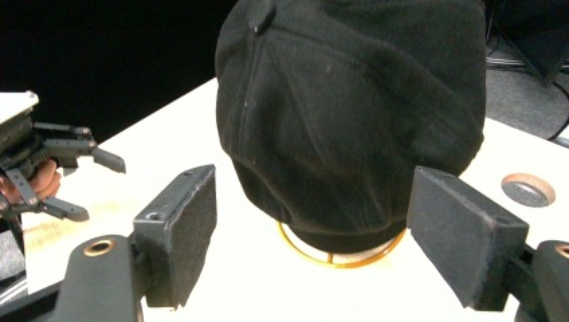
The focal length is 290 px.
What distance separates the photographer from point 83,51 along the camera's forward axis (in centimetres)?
94.0

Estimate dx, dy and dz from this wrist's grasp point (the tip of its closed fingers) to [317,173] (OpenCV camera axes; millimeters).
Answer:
(13, -1, 72)

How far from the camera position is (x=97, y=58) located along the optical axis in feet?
3.196

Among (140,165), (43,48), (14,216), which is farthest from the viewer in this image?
(43,48)

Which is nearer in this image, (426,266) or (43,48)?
(426,266)

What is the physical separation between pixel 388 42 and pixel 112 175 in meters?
0.486

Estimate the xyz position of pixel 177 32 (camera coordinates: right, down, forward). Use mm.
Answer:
(-405, -496, 1114)

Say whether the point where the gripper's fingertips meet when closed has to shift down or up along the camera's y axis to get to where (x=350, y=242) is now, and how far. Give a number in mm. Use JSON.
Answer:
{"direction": "down", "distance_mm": 69}

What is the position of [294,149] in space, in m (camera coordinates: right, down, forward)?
(0.007, -0.008, 0.180)

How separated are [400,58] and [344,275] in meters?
0.228

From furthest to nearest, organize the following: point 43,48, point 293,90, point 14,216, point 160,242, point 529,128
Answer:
1. point 529,128
2. point 43,48
3. point 14,216
4. point 293,90
5. point 160,242

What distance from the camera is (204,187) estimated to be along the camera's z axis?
8.8 centimetres

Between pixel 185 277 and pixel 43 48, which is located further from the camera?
pixel 43 48

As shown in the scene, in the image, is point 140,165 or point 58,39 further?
point 58,39

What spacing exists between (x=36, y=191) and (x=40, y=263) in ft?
0.410

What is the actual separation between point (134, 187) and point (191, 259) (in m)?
0.433

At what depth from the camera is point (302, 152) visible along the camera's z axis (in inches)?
7.00

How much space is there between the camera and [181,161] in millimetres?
473

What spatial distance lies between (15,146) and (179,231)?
359 mm

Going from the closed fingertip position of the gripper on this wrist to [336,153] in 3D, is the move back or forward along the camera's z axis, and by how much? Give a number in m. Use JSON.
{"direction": "forward", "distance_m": 0.056}

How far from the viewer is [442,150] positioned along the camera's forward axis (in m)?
0.175

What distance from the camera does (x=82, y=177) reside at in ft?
1.642

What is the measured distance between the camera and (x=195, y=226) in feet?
0.264

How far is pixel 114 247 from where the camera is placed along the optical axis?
0.063m

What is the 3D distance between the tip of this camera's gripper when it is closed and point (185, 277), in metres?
0.055

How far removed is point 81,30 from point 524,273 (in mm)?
1173

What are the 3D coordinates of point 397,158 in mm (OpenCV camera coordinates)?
(69, -2, 175)
